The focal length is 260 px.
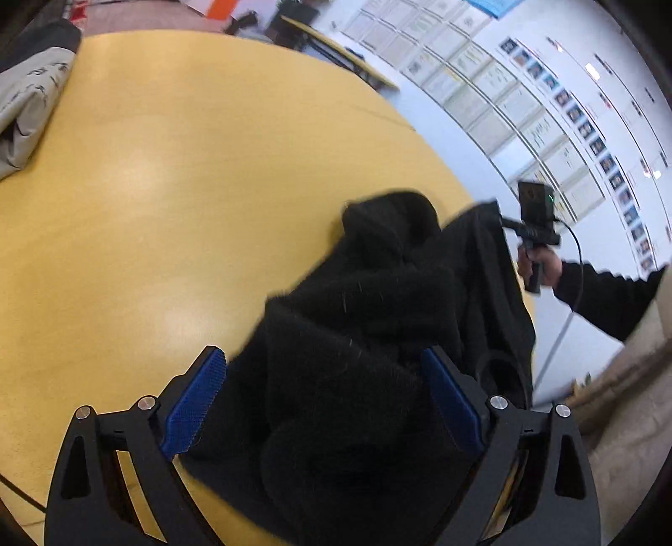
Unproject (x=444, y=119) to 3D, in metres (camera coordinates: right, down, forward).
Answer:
(0.925, -1.228, 1.589)

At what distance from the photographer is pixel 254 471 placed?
0.106m

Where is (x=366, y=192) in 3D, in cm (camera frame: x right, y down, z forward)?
(4.9, -10.3, 29.9)

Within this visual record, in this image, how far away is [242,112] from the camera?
246mm

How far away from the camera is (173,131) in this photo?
0.589ft

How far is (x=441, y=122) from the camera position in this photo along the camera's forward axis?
1613mm

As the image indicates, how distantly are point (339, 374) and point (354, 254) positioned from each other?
113 millimetres

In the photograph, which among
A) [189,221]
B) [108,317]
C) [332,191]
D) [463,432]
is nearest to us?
[463,432]

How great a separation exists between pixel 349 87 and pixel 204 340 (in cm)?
70.5

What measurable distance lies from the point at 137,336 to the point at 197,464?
2.92 inches

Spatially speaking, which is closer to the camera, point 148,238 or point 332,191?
point 148,238

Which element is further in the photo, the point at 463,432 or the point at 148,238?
the point at 148,238

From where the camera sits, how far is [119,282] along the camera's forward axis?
0.371 feet

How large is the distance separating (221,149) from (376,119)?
439mm

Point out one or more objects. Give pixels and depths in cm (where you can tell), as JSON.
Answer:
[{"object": "cable", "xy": [579, 250]}, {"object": "folded beige garment", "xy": [30, 101]}, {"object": "black fleece garment", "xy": [361, 319]}, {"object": "yellow table", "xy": [168, 210], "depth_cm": 15.0}]

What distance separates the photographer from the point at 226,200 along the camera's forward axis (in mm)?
181

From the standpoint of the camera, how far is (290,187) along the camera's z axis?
22.7 centimetres

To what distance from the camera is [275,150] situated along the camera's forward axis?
243mm
